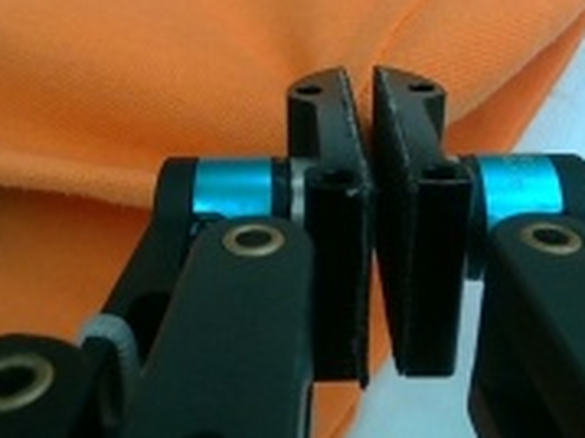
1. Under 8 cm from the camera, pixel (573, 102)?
no
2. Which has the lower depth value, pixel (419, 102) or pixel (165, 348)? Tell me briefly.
The closer one is pixel (165, 348).
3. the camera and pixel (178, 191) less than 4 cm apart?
no
